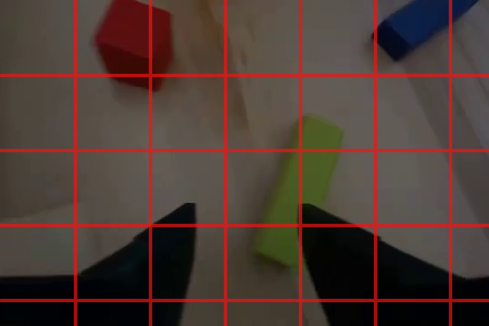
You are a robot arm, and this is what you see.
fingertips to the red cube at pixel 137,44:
91 mm.
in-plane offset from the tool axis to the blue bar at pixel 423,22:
Right by 112 mm, up by 75 mm.
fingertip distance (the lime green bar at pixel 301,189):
46 mm.
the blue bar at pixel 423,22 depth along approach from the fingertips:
100 mm.
